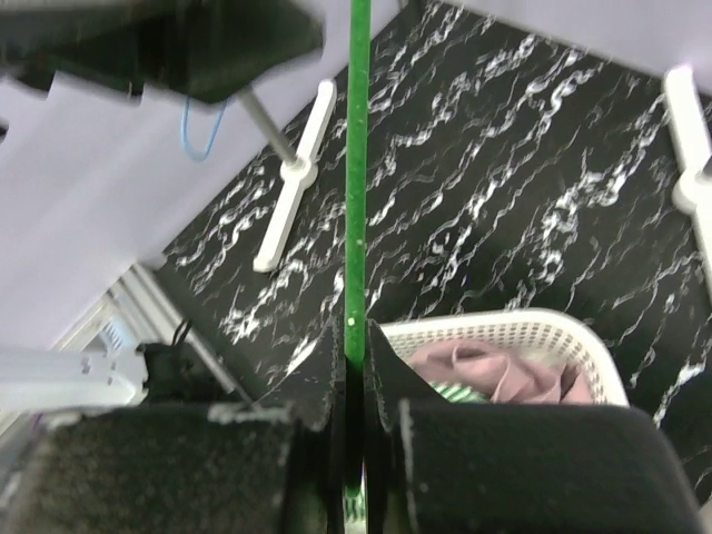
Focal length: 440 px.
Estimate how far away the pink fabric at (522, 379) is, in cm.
45.9
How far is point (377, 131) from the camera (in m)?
0.74
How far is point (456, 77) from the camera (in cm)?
73.5
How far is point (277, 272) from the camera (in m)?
0.69
